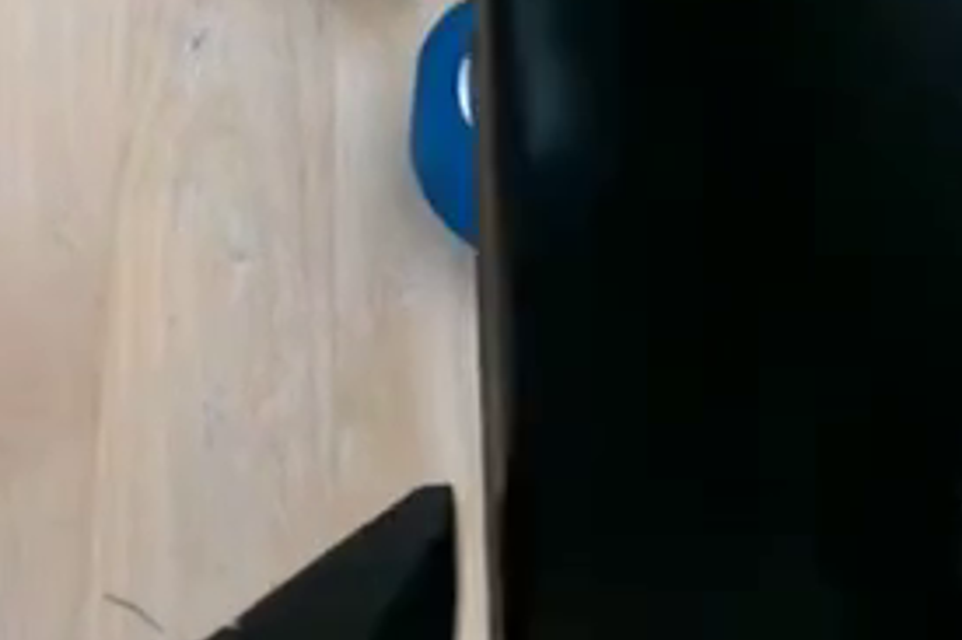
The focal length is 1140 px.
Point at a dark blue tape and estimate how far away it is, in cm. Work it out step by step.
Pixel: (446, 169)
Endpoints: (438, 23), (446, 226)
Span in the image = √((446 − 438)² + (226 − 23)²) = 203 px
Actual span ≈ 4.4 cm
Distance from the camera = focal length × actual span ÷ span in the image = 1140 × 4.4 ÷ 203 = 24.7 cm
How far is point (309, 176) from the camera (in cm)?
25.5
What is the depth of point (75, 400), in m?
0.23
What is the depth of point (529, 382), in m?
0.07
